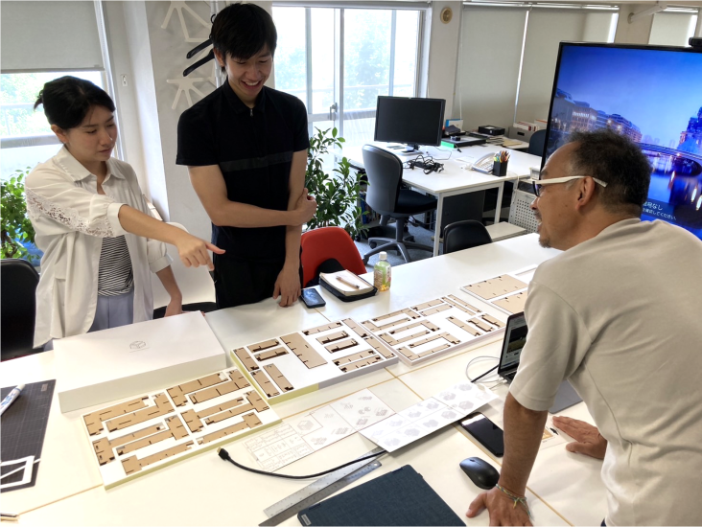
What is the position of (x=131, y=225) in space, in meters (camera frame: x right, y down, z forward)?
(-0.64, -0.11, 1.54)

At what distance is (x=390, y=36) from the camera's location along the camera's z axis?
5145mm

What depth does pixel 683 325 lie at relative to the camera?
916mm

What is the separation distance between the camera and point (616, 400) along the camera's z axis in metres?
0.99

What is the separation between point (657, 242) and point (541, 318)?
0.25 m

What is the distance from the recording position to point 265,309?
1.97m

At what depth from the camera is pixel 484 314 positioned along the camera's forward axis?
195 centimetres

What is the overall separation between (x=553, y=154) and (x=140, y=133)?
3.81m

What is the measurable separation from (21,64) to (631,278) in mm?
4075

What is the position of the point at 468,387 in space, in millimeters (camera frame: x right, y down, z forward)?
(346, 366, 1553)

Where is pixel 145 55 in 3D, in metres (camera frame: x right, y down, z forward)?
(-1.40, -1.42, 3.58)

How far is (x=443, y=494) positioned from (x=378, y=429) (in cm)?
24

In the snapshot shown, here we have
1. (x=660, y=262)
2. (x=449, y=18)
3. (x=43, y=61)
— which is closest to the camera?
(x=660, y=262)

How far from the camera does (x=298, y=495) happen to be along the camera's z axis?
1177 mm

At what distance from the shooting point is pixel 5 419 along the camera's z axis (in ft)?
4.53

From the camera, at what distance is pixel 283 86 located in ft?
15.3

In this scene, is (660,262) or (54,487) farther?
(54,487)

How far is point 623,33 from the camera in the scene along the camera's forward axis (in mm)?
6301

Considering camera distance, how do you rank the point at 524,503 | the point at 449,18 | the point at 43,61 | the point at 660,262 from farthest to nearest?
the point at 449,18 > the point at 43,61 > the point at 524,503 > the point at 660,262

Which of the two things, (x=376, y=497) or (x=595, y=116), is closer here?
(x=376, y=497)

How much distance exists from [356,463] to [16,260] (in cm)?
157

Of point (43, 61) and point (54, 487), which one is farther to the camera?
point (43, 61)

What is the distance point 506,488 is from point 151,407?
93 cm
